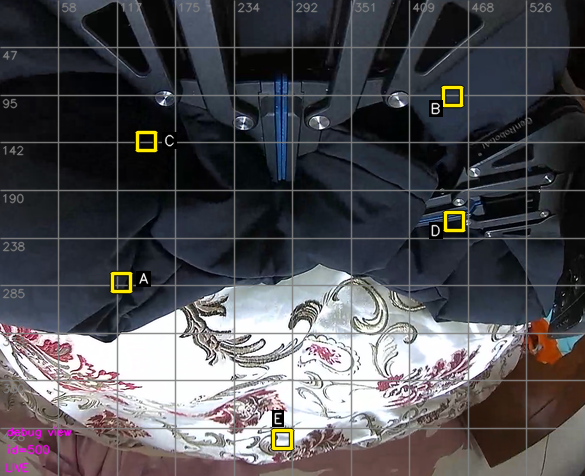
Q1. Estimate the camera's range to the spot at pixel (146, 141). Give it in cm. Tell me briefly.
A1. Around 8.0 cm.

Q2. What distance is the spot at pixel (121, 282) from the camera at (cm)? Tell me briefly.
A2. Somewhere near 8.3 cm.

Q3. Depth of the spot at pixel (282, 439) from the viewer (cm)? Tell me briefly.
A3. Somewhere near 39.4 cm.

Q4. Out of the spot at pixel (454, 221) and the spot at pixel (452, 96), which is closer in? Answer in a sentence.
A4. The spot at pixel (452, 96) sits closer.

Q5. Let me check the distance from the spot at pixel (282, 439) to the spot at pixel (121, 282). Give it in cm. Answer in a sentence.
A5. It's about 49.9 cm.

